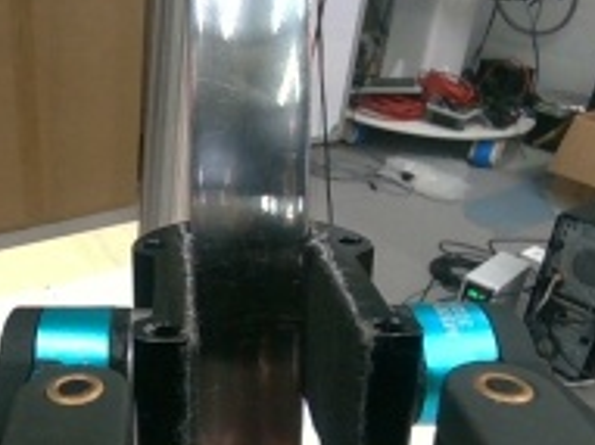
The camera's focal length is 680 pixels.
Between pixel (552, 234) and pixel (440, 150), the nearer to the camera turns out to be pixel (552, 234).
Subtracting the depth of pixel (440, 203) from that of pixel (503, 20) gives 0.93m.
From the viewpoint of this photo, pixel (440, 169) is 2.83m away.
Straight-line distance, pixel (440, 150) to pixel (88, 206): 1.62m.
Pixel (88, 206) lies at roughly 2.01m from the camera.
